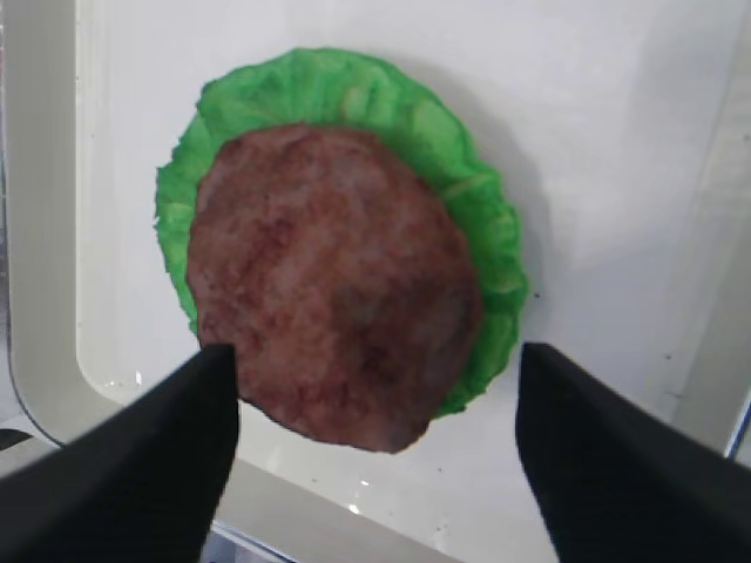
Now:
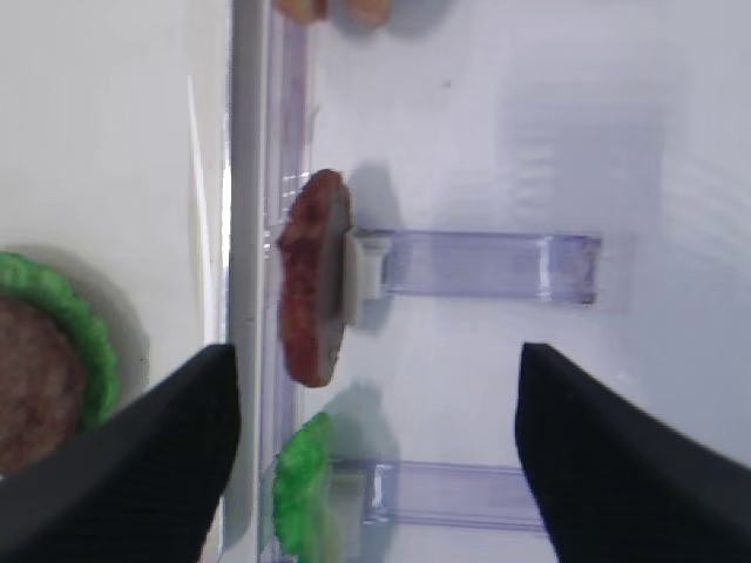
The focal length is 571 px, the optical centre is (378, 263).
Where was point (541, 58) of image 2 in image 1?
out of view
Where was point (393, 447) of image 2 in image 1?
out of view
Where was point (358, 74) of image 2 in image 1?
out of view
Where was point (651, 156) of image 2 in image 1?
out of view
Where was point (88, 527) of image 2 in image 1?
on the gripper
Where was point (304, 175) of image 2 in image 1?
out of view
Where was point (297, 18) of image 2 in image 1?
out of view
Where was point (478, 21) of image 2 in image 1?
out of view
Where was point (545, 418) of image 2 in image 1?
on the gripper
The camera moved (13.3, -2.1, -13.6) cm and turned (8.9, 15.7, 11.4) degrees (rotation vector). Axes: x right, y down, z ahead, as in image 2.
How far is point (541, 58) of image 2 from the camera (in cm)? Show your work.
Match in image 1: out of view, so can't triangulate
Depth by eye ≈ 27.4 cm
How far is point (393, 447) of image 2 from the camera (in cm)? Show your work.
Match in image 1: out of view, so can't triangulate
Depth by eye ≈ 31.1 cm
